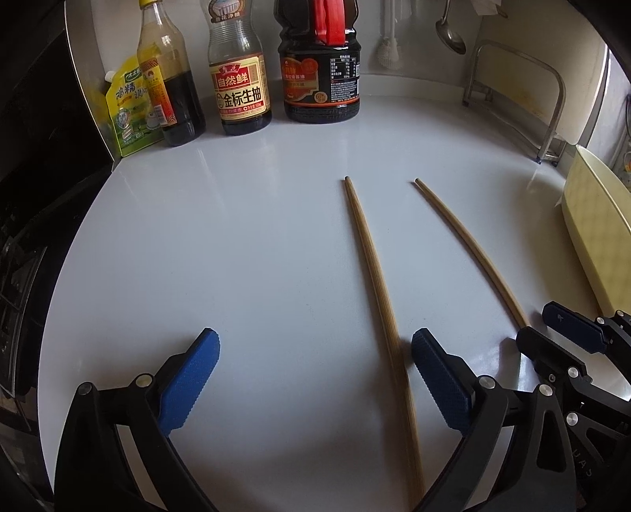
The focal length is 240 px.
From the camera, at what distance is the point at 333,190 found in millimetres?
183

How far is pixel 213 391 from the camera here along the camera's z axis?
103 mm

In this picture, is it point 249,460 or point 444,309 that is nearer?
point 249,460

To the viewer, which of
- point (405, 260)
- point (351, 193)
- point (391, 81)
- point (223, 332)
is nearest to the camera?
point (223, 332)

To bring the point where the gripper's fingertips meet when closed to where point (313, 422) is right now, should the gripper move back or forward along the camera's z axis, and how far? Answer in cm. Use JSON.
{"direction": "back", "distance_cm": 3.6}

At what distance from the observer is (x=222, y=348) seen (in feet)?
0.383

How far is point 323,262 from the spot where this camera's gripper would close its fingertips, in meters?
0.039

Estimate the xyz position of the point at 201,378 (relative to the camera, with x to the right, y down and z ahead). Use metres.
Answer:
(-0.049, 0.049, 0.087)

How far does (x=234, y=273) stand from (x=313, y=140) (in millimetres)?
173

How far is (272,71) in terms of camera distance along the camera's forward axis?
0.282 metres

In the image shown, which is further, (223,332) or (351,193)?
(351,193)

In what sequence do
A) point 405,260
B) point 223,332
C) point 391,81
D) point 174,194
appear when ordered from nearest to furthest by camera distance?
point 223,332 → point 405,260 → point 174,194 → point 391,81

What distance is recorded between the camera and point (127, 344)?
116 mm

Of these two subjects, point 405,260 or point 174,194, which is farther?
point 174,194

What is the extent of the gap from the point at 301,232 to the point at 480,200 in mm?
161

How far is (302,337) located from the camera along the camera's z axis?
0.119 meters

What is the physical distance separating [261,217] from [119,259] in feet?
0.433

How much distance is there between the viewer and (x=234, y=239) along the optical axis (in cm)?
15.9

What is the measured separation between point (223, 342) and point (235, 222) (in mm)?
89

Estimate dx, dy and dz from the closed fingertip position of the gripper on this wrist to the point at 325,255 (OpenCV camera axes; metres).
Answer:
(0.006, -0.040, 0.017)

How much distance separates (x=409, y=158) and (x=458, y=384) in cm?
21.1

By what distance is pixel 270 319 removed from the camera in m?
0.126

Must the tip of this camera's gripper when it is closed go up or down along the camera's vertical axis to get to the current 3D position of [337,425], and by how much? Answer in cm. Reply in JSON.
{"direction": "down", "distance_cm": 4.0}

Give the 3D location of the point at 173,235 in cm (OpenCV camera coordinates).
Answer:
(-11.2, -2.2, 16.6)

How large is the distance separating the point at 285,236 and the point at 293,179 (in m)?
0.064

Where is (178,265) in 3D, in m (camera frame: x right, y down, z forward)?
(-0.095, 0.001, 0.150)

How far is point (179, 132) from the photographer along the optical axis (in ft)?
0.818
